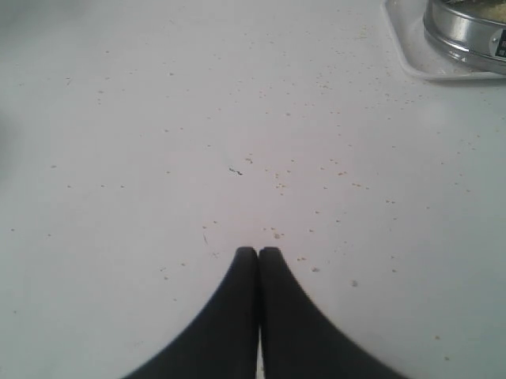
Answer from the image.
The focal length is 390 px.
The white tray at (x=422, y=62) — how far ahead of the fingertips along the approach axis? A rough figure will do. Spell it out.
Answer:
Three hundred twenty-four millimetres.
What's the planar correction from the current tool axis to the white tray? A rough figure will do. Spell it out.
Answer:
Right one hundred seventy-seven millimetres and up thirty-five millimetres.
